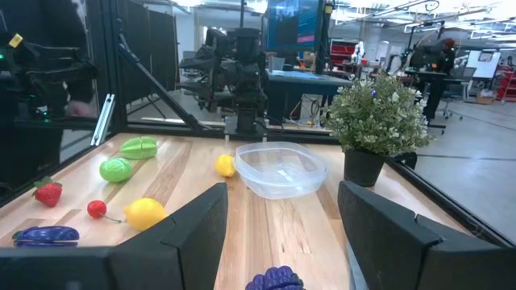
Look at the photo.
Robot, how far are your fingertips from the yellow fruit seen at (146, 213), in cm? about 29.3 centimetres
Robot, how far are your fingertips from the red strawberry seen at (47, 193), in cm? about 43.6 centimetres
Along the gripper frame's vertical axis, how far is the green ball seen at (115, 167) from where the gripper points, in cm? down: 14.1 centimetres
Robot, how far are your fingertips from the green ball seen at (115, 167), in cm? about 43.7 centimetres
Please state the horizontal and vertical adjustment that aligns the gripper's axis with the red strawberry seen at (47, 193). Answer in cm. left: 33.0 centimetres, down: 14.8 centimetres
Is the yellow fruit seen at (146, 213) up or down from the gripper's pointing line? down
